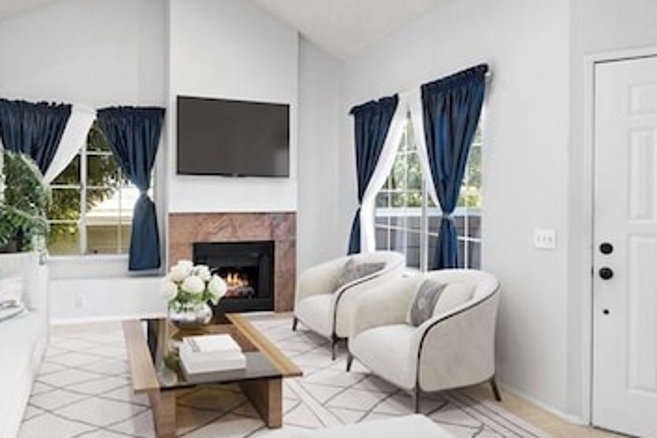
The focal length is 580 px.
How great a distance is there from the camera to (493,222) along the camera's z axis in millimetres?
4150

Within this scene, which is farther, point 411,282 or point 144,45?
point 144,45

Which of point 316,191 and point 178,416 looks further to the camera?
point 316,191

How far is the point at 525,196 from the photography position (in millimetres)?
3833

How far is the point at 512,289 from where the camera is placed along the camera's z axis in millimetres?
3944

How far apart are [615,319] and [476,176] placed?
1529 mm

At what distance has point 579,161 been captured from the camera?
3.45m

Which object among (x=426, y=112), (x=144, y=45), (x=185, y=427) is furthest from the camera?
(x=144, y=45)

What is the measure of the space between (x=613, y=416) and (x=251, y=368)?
6.66 ft

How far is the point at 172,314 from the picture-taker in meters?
3.75

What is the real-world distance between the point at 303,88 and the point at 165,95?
1.57 meters

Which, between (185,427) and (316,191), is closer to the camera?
(185,427)

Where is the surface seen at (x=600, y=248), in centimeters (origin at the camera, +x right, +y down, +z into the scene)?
(153, 16, 340)

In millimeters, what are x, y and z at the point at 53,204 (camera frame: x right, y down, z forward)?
(-2879, -159, 5803)

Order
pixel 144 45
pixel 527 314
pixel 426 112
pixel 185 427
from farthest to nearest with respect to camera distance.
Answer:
pixel 144 45 → pixel 426 112 → pixel 527 314 → pixel 185 427

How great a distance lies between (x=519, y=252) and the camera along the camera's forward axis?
12.7ft

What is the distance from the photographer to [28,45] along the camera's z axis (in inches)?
218

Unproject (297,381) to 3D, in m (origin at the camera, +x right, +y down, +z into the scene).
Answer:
(-0.22, 1.13, 4.05)

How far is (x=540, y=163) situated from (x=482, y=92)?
2.51 feet

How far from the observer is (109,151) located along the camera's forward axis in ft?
19.5

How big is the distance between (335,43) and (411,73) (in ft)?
4.52

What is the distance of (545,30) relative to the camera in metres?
3.59

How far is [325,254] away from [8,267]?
3486 millimetres
